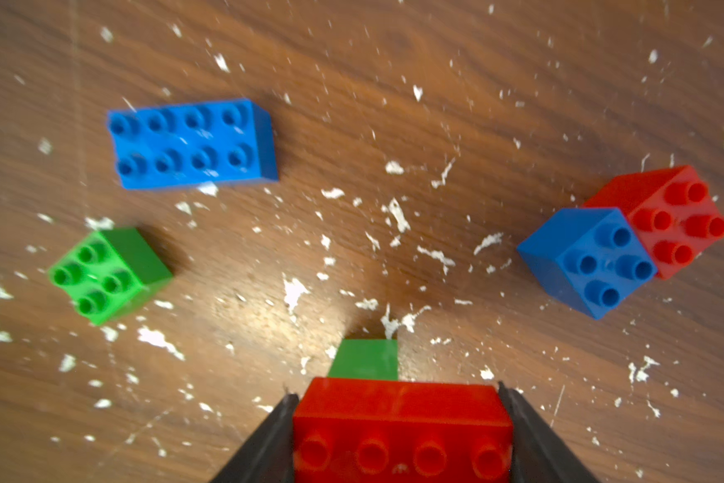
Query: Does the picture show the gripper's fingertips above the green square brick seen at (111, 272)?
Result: No.
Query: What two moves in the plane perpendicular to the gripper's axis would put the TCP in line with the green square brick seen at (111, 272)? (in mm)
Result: Left 132 mm, up 21 mm.
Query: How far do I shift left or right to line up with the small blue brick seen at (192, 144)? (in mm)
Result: Left 90 mm.
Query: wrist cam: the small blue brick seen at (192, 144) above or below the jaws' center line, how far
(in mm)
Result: Up 72 mm.
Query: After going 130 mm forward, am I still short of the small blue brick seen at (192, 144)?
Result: No.
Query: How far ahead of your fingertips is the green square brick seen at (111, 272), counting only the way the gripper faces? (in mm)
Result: Approximately 49 mm.
